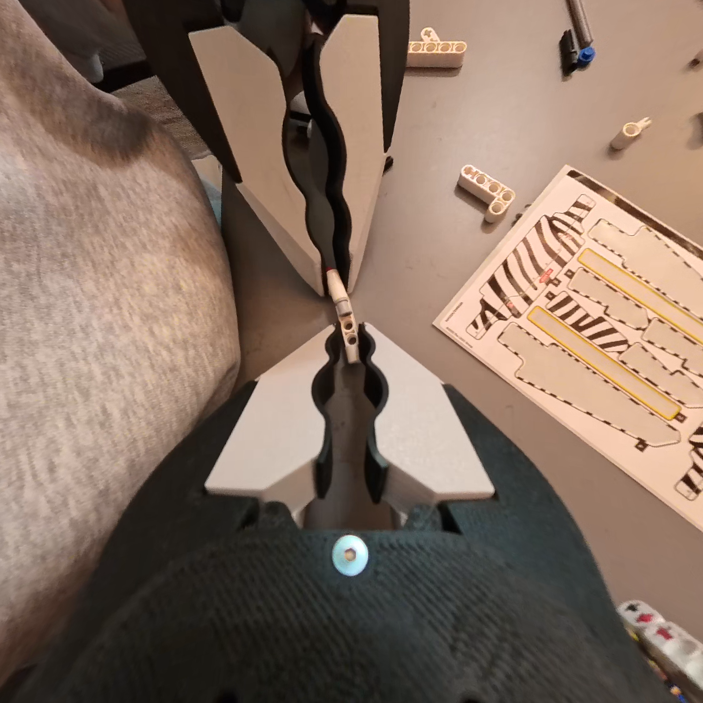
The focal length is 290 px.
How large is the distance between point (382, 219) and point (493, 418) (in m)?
0.121

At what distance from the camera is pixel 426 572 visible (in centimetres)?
4.8

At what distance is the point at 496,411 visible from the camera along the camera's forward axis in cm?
14.4

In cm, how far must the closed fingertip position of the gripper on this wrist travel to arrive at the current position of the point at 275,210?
6.2

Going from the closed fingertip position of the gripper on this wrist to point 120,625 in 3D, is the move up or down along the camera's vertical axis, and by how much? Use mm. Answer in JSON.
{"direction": "down", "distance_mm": 54}

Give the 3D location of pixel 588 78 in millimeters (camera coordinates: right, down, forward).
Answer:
(128, -148, 160)

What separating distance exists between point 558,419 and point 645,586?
0.074 m

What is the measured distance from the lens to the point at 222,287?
0.141 metres

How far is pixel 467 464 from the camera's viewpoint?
0.069m

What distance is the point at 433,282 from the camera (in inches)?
6.20

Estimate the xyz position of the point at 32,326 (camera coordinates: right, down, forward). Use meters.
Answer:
(-0.099, -0.008, 0.091)

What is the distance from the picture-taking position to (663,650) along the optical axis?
0.067 m

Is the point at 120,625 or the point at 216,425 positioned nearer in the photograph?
the point at 120,625

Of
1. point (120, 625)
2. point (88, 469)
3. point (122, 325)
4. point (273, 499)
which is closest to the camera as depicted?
point (120, 625)

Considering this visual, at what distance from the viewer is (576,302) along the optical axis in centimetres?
14.3

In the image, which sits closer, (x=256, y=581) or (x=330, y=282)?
(x=256, y=581)

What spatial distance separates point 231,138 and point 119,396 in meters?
0.098

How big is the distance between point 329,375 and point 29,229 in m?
0.113

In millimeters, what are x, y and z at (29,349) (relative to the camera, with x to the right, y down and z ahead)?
(-97, -1, 89)

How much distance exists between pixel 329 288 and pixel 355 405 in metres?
0.063

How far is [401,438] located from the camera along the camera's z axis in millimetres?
76

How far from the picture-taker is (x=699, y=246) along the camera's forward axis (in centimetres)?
14.0

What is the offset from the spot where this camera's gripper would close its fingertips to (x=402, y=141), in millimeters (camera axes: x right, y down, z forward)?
(30, -108, 19)

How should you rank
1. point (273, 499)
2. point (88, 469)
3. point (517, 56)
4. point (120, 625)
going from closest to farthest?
point (120, 625)
point (273, 499)
point (88, 469)
point (517, 56)

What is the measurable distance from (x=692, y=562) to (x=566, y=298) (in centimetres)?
12.2

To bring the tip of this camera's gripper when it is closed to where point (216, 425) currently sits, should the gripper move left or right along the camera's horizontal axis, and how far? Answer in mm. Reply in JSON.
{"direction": "left", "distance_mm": 36}

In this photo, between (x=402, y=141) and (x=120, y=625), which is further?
(x=402, y=141)
